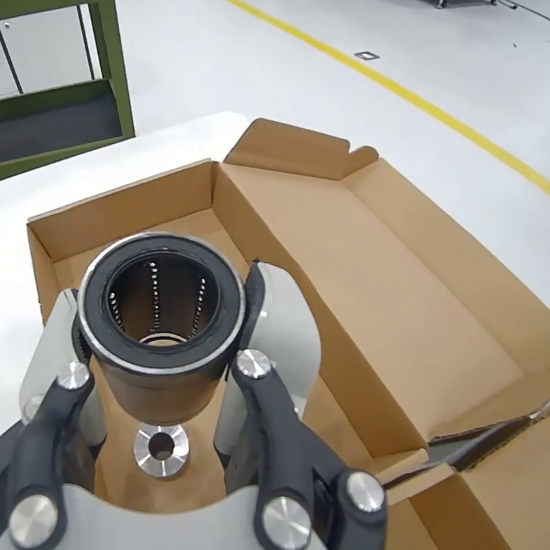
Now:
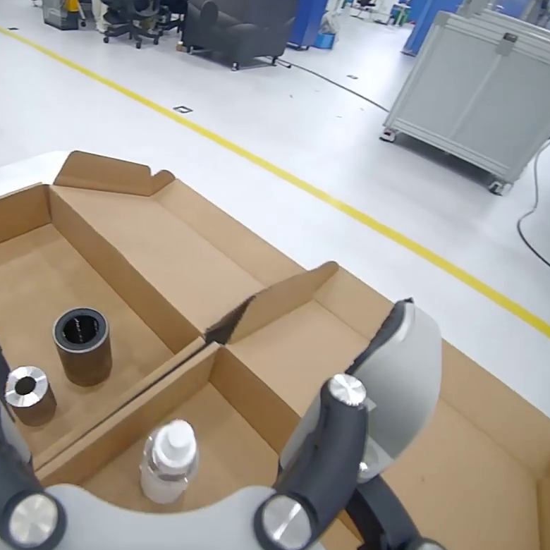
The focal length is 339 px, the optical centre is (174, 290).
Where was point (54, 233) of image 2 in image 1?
[213, 222]
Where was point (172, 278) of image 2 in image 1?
[377, 329]
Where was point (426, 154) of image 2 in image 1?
out of view
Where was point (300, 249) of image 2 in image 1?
[500, 254]
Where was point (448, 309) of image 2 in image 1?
out of view
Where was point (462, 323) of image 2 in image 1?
out of view
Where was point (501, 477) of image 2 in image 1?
out of view
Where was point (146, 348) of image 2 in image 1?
[314, 413]
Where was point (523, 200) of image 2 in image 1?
out of view
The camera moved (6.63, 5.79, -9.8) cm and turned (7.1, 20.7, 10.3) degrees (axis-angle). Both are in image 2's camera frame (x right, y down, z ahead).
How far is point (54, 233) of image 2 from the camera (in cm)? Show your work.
Match in image 1: (213, 222)
Lens distortion: small
With the camera's turn undone = (213, 222) rotated by (-7.1, -20.7, -10.3) degrees = (80, 269)
Parallax in y = 269 - 233 = 36 px
Pixels from centre = 269 - 290 = -21 px
Depth = (focal length * move down - pixels from centre * move ahead) / parallax = (339 * 5.79 - (-21) * (-9.8)) / 36 = (1962.81 - 205.8) / 36 = 1757.01 / 36 = 48.8 cm
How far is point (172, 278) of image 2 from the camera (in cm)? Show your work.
Match in image 1: (377, 329)
Lens distortion: too large to triangulate
Estimated depth: about 38.6 cm
